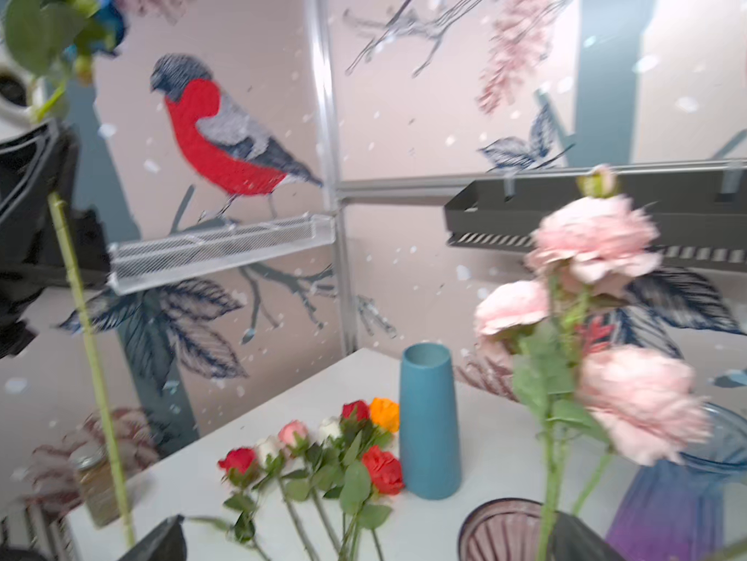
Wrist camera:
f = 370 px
L/R of the vase at (666, 526) w.r.t. gripper	right
gripper advance to level with the vase at (666, 526) (cm)	17
